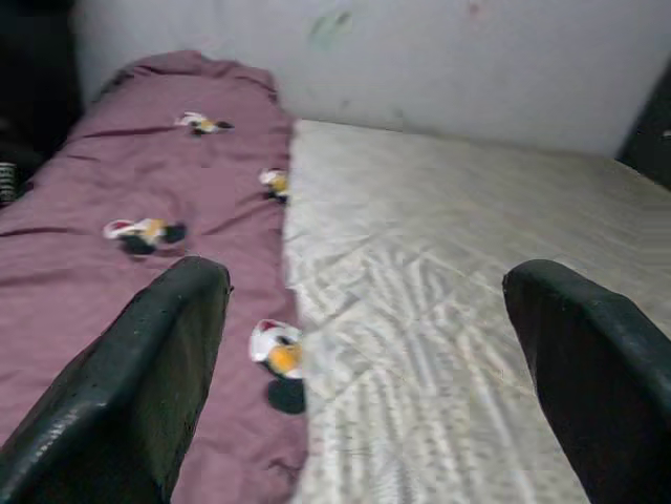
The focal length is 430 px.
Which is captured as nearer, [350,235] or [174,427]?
[174,427]

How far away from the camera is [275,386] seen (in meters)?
0.499

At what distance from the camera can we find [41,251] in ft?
2.012

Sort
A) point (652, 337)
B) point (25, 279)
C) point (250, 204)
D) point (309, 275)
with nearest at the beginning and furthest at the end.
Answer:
point (652, 337)
point (25, 279)
point (309, 275)
point (250, 204)

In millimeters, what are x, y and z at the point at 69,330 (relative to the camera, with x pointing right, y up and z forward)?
(-315, -98, 507)

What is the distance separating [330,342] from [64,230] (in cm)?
44.8

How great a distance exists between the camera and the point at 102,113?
39.19 inches

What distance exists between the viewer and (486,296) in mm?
737

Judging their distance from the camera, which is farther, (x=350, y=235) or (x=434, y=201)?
(x=434, y=201)

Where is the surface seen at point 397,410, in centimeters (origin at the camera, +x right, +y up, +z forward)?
(7.7, -19.8, 52.2)

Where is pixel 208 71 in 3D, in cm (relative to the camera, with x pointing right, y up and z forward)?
(-35.5, 49.2, 119.6)

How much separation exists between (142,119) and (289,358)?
74.9cm

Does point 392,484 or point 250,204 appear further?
point 250,204

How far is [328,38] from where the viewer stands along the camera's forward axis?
49.47 inches

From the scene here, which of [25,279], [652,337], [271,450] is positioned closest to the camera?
[652,337]

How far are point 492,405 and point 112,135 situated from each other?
915 mm

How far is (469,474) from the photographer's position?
468 mm

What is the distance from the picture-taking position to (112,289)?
569mm

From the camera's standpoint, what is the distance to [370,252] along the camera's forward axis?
31.25 inches

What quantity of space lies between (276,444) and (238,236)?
1.216 ft

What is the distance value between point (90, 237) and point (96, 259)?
0.216 feet

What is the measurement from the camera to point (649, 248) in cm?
100.4

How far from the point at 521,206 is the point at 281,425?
2.844 ft
